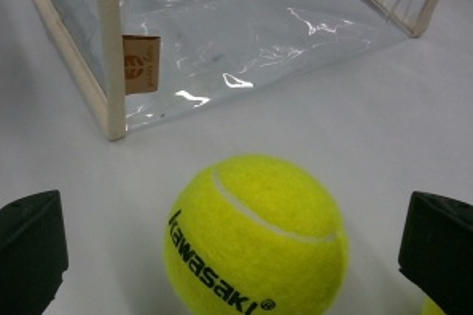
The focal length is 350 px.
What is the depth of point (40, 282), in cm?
7.4
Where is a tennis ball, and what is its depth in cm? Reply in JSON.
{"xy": [257, 236], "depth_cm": 10.0}
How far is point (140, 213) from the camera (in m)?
0.172
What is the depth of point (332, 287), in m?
0.107
